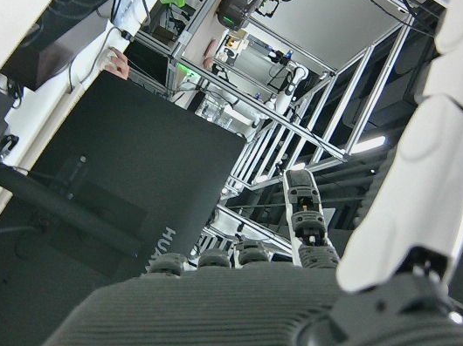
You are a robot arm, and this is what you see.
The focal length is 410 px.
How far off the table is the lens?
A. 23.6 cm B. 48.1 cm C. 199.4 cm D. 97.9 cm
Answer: A.
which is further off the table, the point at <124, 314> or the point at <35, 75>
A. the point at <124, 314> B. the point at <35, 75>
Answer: A.
